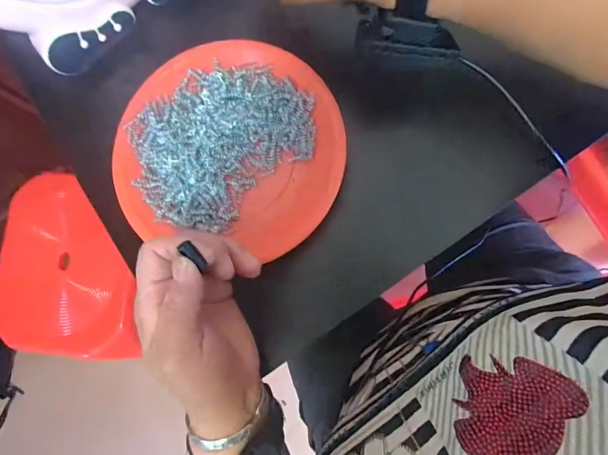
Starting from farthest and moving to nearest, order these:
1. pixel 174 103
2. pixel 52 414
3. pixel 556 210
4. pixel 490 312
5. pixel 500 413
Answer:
pixel 52 414
pixel 556 210
pixel 174 103
pixel 490 312
pixel 500 413

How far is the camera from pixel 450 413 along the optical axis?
7.94 inches

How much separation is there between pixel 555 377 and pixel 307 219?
0.620 feet

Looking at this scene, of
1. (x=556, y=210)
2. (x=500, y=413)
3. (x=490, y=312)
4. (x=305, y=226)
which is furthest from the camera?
(x=556, y=210)

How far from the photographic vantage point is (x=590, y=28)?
221 mm

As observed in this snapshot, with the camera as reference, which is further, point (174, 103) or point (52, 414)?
point (52, 414)

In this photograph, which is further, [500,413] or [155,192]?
[155,192]

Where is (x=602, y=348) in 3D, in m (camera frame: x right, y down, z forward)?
(0.137, 0.056, 0.172)

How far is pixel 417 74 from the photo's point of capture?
0.374 meters

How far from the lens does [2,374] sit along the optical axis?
110.0 cm

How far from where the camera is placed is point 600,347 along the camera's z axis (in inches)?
6.79

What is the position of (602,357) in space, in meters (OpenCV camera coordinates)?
(0.136, 0.059, 0.170)

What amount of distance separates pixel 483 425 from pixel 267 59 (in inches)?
12.04

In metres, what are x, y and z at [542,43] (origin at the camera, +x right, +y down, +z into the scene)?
(0.152, -0.117, 0.238)

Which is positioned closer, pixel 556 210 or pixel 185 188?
pixel 185 188

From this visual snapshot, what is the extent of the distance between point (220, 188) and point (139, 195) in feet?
0.230

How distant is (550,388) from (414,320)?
7.67 inches

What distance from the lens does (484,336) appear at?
0.219 metres

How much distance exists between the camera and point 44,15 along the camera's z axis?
31.3 centimetres

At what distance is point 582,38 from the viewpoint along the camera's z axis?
0.225 m

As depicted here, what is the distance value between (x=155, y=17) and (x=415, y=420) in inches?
15.87

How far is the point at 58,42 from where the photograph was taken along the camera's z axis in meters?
0.330
